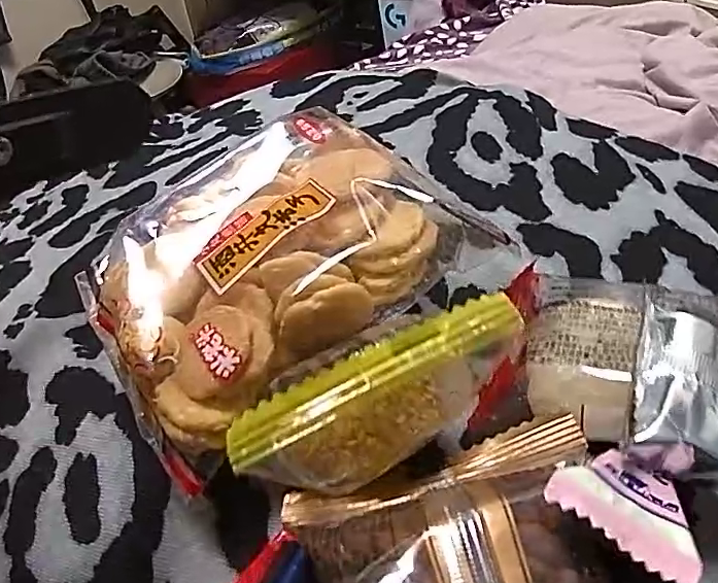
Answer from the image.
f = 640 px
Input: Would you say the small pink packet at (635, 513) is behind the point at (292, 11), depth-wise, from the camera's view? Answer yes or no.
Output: No.
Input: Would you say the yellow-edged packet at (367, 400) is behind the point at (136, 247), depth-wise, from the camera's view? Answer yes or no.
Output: No.
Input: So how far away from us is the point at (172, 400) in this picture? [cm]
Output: The depth is 13.8 cm.
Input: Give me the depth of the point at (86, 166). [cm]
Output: 12.9 cm.
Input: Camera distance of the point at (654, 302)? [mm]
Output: 141 mm, roughly.
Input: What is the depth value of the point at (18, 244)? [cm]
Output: Around 30.4 cm.
